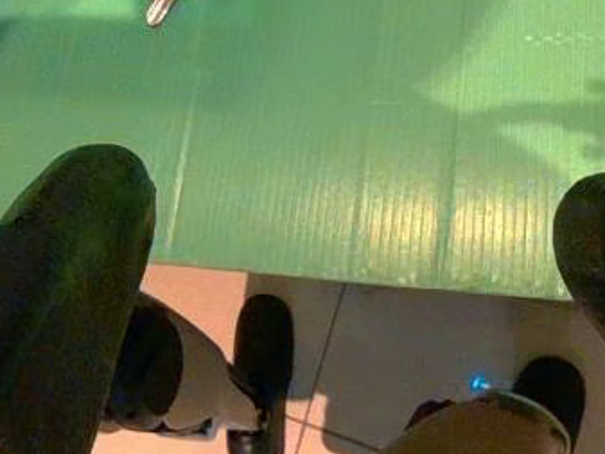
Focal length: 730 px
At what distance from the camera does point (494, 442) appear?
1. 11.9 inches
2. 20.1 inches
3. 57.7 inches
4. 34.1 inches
1. 11.9 inches
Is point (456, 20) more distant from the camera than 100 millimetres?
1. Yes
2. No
1. Yes
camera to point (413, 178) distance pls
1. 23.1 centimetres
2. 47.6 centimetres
1. 23.1 centimetres
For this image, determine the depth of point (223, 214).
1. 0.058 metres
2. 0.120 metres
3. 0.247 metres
3. 0.247 metres
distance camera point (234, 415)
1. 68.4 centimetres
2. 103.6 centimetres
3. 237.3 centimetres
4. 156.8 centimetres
1. 68.4 centimetres
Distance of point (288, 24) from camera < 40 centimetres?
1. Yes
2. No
1. Yes
